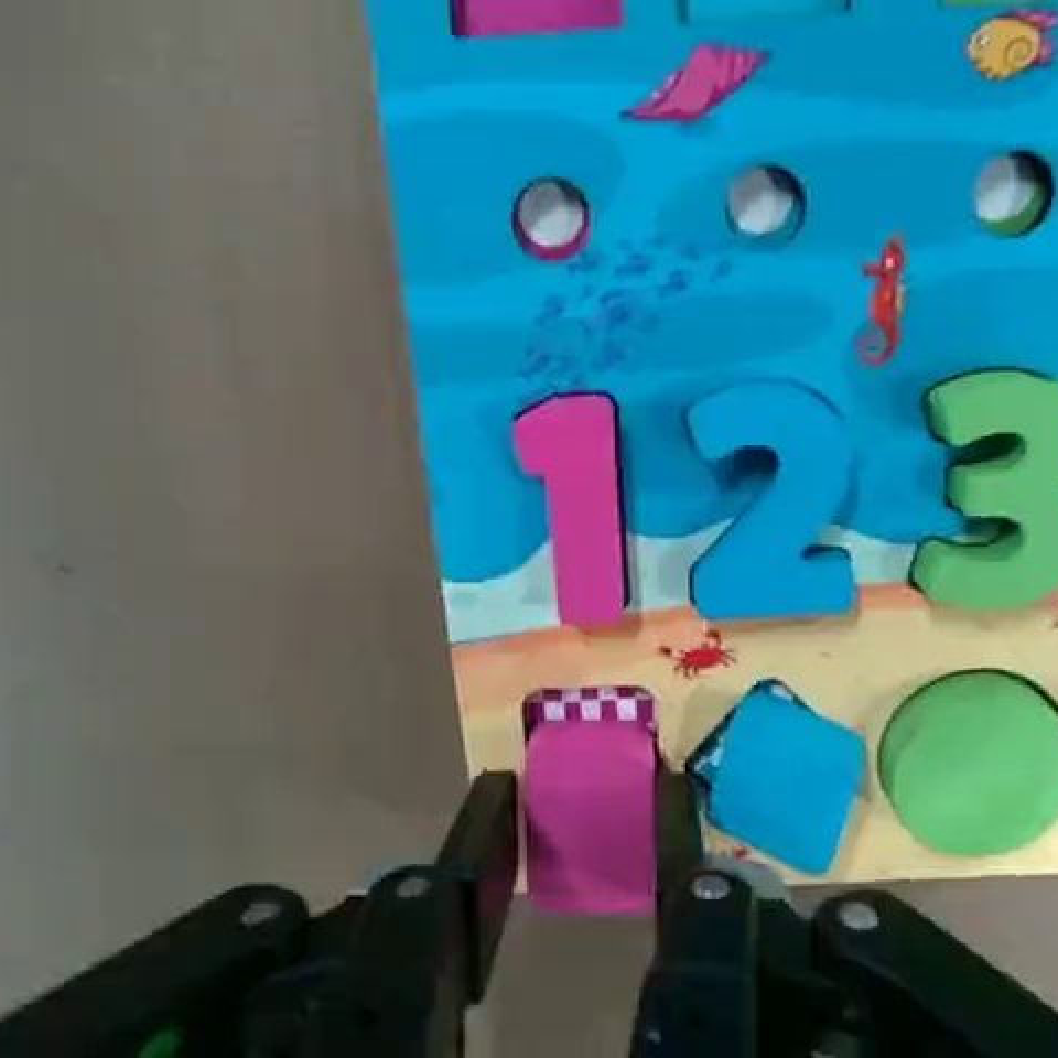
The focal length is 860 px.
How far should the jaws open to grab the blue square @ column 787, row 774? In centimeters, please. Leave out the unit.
3
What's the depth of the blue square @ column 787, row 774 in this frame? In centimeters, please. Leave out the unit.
15
